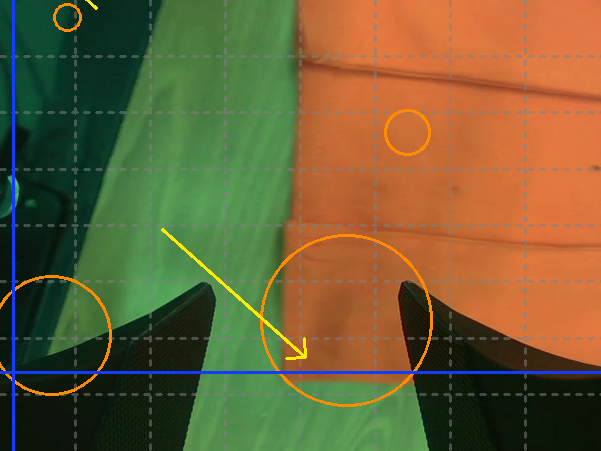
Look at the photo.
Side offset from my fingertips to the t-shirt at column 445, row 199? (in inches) 2.9 in to the right, roughly.
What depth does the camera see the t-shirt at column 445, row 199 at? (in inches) Close to 8.3 in.
